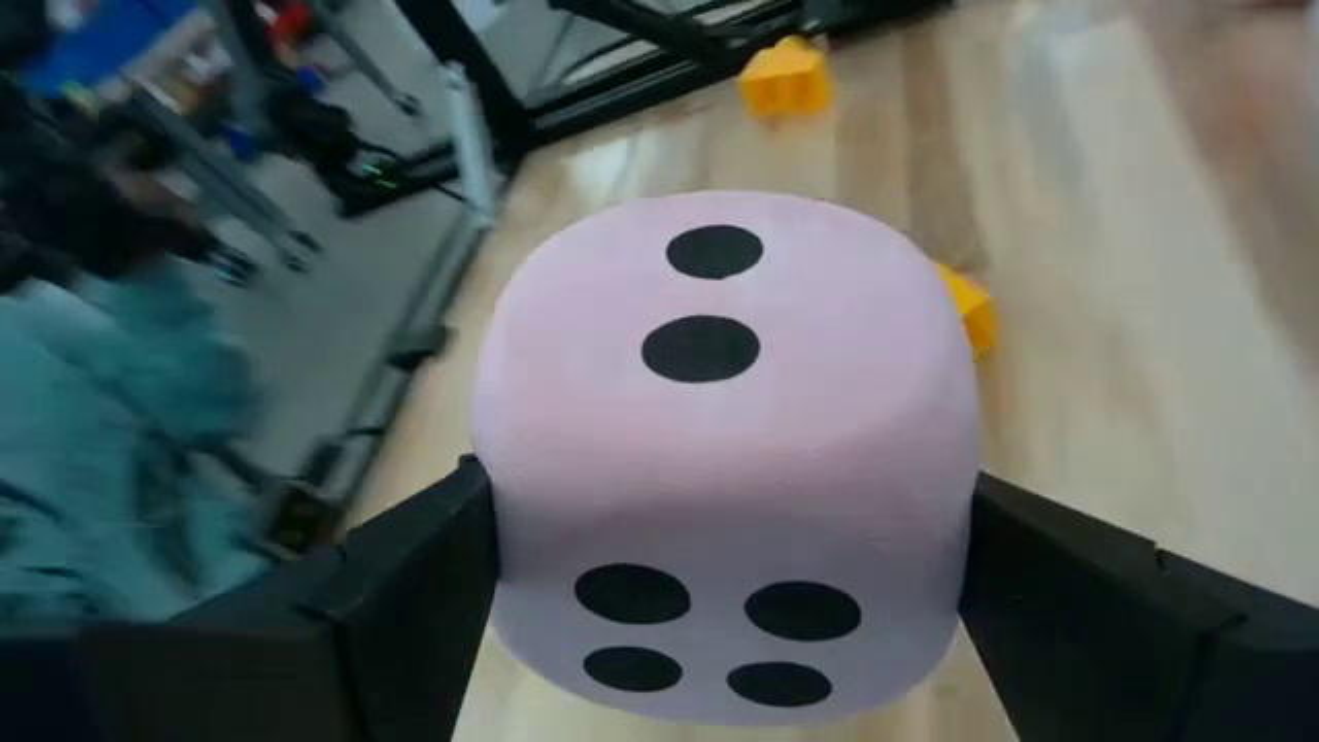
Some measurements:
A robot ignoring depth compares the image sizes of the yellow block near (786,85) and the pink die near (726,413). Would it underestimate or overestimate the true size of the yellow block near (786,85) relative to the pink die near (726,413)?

Underestimate

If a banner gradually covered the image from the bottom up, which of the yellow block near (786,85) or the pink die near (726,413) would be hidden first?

The pink die

